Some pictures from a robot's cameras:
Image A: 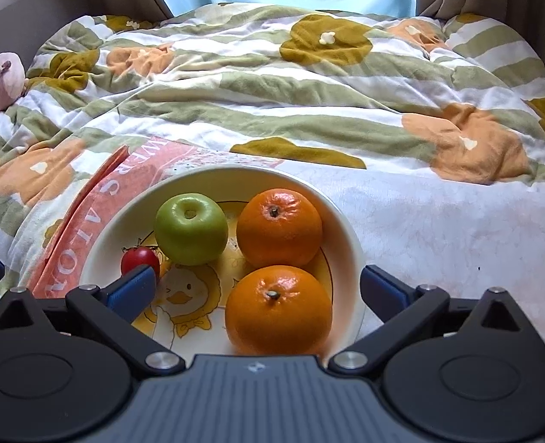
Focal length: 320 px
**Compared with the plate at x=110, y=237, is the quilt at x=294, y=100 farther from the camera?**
yep

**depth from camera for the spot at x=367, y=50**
0.682 m.

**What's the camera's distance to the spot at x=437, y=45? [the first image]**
About 0.802 m.

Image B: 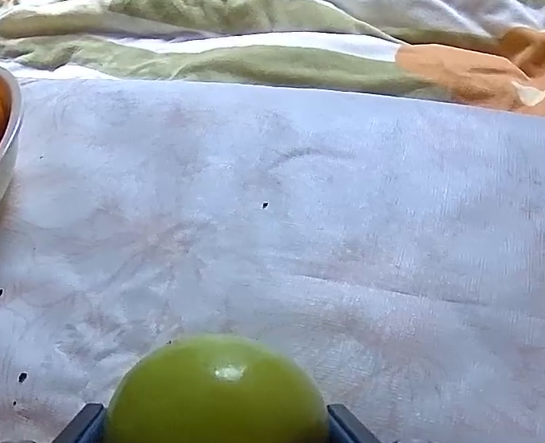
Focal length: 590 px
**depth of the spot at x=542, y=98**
Somewhere near 0.541 m.

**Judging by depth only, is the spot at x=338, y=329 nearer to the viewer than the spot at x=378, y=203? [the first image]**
yep

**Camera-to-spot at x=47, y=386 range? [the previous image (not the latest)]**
0.042 m.

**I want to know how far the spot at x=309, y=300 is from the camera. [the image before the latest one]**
I'd say 0.169 m.

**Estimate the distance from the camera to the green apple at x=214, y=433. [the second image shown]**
Around 0.108 m.

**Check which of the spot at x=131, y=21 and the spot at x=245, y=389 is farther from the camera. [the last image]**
The spot at x=131, y=21.

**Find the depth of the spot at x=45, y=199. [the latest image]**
Roughly 0.257 m.

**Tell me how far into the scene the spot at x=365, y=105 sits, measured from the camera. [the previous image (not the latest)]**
It's about 0.637 m away.

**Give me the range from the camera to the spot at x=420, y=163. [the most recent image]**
0.242 m, roughly.

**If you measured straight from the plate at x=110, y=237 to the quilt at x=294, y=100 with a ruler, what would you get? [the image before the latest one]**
Around 0.554 m.

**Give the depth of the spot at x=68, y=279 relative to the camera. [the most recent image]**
It's 0.219 m away.

